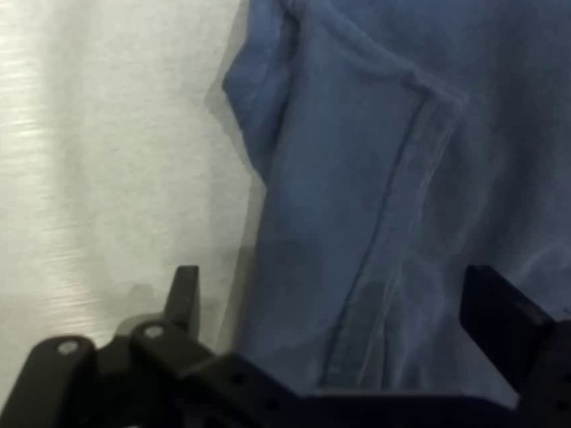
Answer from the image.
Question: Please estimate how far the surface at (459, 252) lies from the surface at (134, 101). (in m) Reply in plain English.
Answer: Between the surface at (459, 252) and the surface at (134, 101), the distance is 0.147 meters.

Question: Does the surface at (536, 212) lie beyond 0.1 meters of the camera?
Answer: yes

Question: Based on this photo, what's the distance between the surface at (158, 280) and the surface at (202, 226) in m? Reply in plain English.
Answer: The vector from the surface at (158, 280) to the surface at (202, 226) has a length of 0.031 meters.

